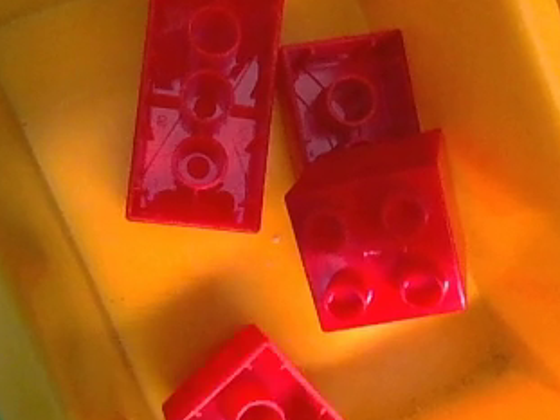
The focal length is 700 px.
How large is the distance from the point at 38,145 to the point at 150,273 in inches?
1.71

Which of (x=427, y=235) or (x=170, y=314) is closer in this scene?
(x=427, y=235)

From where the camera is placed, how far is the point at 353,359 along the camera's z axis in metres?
0.198

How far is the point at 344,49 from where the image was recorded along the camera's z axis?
0.573 ft

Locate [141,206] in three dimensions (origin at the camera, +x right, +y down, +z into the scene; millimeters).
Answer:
(-32, -1, 169)

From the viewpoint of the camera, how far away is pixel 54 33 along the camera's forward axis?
188 mm

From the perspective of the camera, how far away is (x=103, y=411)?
13.8 cm

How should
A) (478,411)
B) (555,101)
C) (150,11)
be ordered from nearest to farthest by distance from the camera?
(555,101), (150,11), (478,411)

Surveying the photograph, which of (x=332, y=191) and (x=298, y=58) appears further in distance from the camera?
(x=298, y=58)

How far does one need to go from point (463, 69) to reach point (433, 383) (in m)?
0.094

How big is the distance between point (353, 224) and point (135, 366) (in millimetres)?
82

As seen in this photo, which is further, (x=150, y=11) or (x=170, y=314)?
(x=170, y=314)

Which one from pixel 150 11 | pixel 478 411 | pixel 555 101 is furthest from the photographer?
pixel 478 411

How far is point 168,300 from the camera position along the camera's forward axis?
19.1 centimetres

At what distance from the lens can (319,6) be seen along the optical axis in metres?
0.198

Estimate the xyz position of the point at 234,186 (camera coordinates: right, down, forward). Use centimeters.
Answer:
(-1.0, -0.6, 16.9)

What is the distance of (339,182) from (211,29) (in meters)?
0.055

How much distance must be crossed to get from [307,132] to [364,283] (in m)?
0.050

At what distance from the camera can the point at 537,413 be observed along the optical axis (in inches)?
6.81

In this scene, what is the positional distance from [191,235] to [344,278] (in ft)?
0.206

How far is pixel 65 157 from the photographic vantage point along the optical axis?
0.615 ft

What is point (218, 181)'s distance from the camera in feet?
0.555

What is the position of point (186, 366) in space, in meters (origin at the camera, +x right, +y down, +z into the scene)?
(-0.025, 0.042, 0.191)
